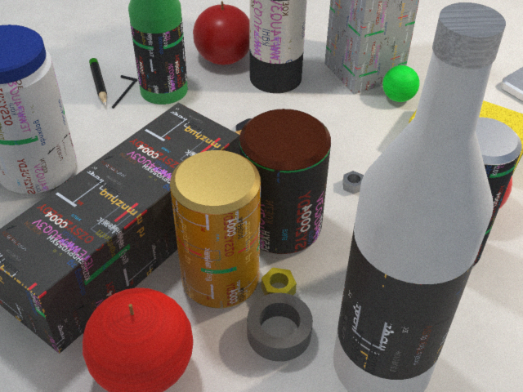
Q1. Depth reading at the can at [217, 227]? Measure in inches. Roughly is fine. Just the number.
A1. 19

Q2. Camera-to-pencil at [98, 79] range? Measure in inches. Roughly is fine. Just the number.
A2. 30

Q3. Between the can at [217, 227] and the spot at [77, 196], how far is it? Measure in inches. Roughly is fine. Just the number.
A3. 5

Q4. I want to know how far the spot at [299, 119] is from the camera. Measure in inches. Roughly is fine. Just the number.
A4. 22

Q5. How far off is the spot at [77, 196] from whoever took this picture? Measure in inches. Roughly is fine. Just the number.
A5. 21

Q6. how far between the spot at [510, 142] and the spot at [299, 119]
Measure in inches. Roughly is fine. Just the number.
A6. 6

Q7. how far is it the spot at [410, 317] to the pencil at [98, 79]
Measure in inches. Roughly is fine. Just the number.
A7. 19

